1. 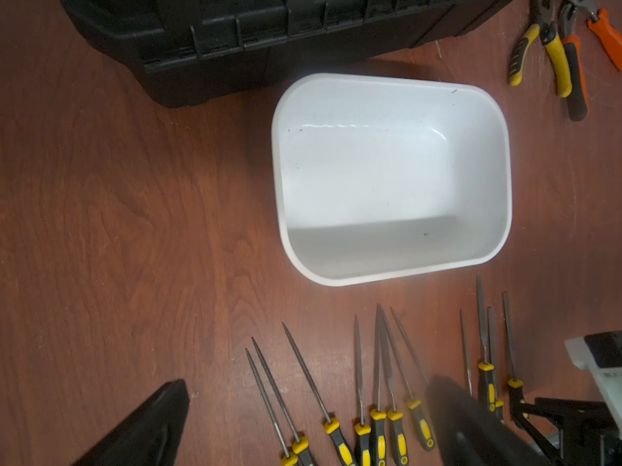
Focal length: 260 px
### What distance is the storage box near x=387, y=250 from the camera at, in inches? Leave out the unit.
11.6

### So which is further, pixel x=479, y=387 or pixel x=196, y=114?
pixel x=479, y=387

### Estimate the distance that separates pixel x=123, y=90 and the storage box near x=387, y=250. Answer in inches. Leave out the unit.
11.5

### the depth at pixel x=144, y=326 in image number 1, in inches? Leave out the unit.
9.3

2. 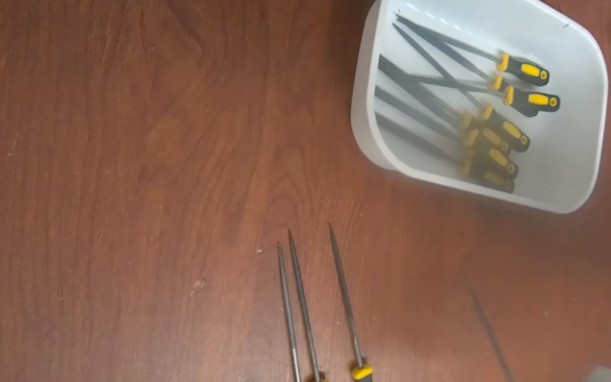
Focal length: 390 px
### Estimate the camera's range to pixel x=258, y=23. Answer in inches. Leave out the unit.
12.3

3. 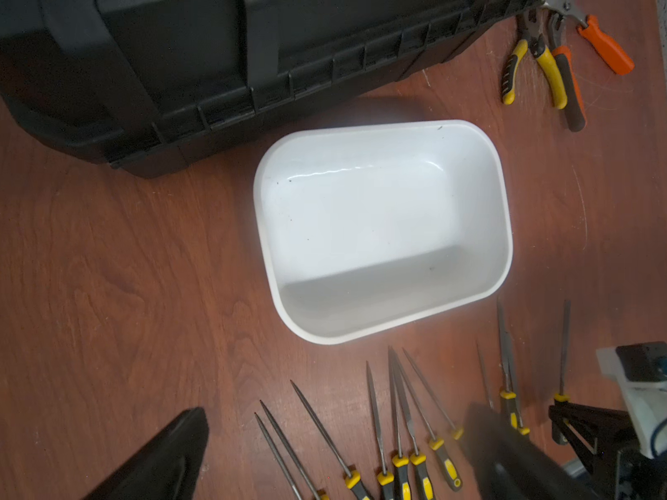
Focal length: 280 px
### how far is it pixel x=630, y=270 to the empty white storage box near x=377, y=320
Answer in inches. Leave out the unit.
18.6

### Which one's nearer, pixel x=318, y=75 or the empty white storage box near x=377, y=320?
pixel x=318, y=75

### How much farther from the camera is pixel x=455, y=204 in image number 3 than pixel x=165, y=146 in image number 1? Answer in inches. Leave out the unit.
3.6

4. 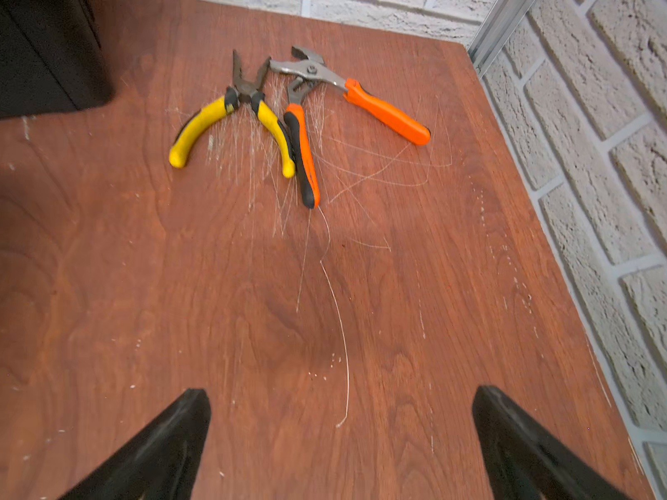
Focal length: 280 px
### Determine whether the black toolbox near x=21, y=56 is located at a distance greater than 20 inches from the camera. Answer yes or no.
no

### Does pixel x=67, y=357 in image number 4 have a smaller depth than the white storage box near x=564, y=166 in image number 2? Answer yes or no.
yes

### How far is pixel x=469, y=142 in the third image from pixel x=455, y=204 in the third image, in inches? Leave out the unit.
2.8

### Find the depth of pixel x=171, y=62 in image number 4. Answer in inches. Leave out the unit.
11.5

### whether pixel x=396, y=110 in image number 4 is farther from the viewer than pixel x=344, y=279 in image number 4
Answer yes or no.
yes

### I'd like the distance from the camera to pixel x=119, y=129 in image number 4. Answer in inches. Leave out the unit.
10.0

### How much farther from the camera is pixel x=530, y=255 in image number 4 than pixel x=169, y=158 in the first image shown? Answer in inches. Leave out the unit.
2.6

